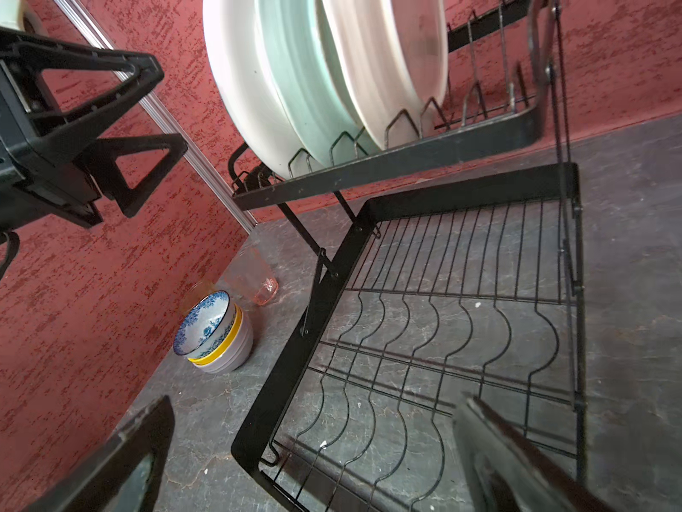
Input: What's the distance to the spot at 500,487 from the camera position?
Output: 7.7cm
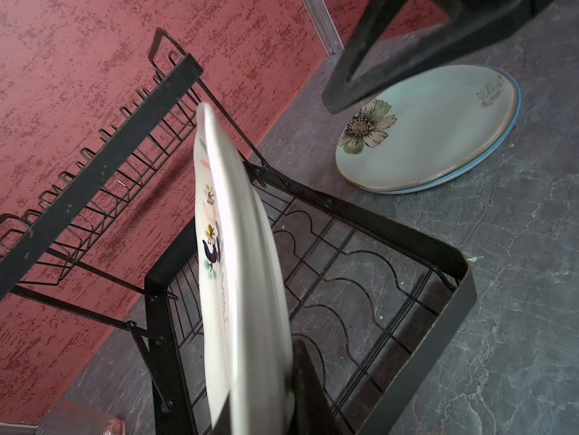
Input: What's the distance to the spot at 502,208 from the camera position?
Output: 24.0cm
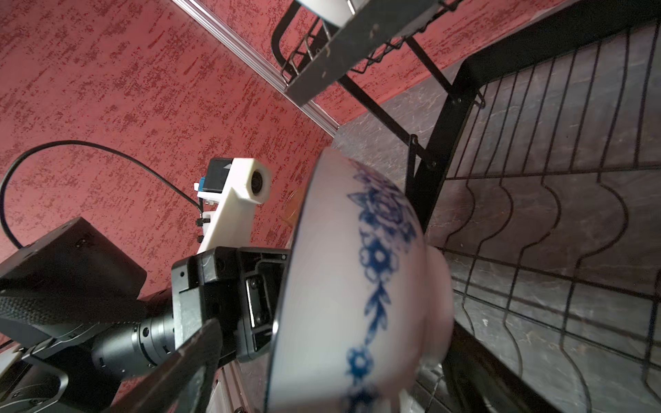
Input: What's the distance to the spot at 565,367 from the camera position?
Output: 17.1cm
